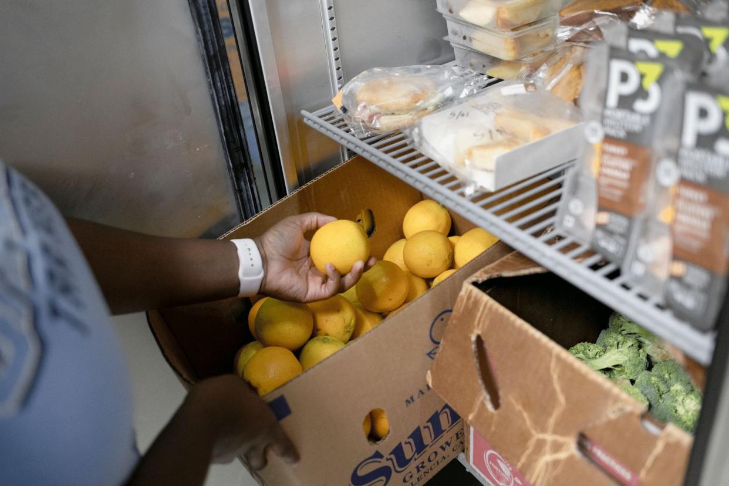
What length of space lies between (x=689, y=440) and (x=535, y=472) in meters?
0.23

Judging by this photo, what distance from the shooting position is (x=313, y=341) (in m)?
1.10

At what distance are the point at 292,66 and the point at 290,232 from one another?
34 cm

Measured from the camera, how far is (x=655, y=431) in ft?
2.01

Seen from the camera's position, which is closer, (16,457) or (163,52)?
(16,457)

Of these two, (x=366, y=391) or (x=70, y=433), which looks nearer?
(x=70, y=433)

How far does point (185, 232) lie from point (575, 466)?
0.85 metres

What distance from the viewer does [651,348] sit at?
102 cm

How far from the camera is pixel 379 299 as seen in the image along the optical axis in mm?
1158

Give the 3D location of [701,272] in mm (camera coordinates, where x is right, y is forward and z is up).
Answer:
(295, 510, -25)

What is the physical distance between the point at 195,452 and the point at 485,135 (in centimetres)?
59

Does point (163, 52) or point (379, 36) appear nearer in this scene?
point (163, 52)

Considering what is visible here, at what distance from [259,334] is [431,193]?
1.48 ft

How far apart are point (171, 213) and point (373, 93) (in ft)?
1.53

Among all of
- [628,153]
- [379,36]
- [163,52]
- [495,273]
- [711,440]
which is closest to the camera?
[711,440]

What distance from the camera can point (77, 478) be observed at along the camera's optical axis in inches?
21.5

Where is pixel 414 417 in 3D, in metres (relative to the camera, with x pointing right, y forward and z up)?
(0.09, 1.03, -0.31)

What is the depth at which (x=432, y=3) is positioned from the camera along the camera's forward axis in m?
1.30

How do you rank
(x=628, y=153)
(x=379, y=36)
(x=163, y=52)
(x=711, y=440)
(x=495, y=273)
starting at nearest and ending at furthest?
(x=711, y=440)
(x=628, y=153)
(x=495, y=273)
(x=163, y=52)
(x=379, y=36)

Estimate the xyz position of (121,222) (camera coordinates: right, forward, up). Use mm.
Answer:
(-456, 1091, 39)

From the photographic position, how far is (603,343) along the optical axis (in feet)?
3.50

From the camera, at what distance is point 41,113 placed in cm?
94

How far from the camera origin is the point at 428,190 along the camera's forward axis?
0.90 m
